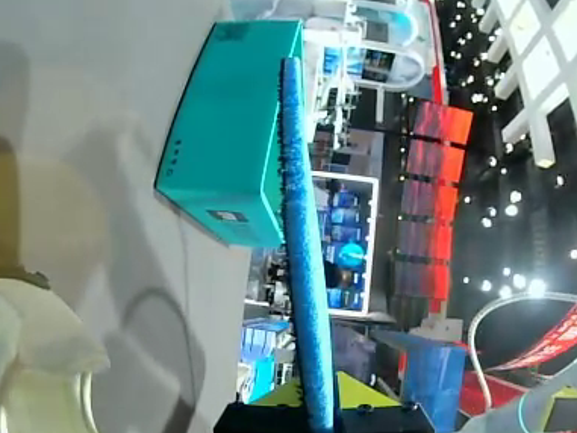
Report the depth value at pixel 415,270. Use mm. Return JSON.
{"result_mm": 6229}
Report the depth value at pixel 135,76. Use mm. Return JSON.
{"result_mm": 294}
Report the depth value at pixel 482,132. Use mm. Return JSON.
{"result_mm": 6017}
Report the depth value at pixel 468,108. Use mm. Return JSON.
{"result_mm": 6574}
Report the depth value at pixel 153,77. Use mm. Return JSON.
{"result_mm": 330}
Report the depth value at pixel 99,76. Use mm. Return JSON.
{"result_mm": 238}
